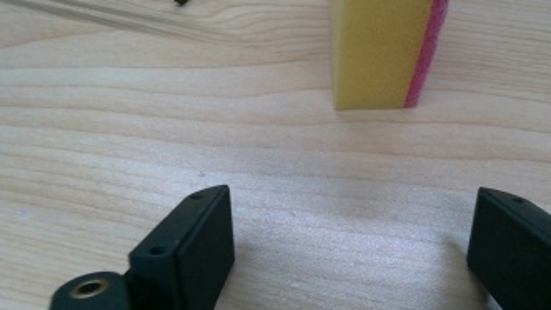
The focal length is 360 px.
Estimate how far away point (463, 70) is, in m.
0.14
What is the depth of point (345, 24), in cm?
10.0
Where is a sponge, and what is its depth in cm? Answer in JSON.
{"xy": [385, 29], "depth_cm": 10.1}
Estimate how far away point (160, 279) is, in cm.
6.2
